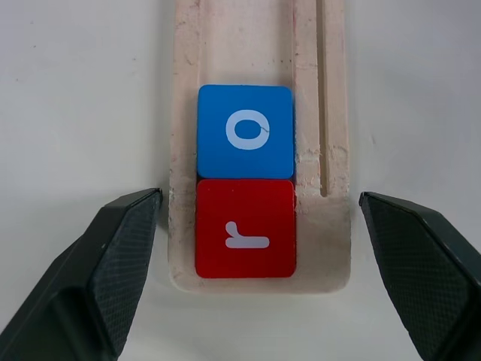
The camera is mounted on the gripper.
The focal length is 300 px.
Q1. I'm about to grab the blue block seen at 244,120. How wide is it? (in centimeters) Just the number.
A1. 3.1

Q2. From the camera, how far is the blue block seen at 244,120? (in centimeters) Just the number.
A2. 9.7

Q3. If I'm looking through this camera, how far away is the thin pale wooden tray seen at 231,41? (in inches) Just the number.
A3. 4.3

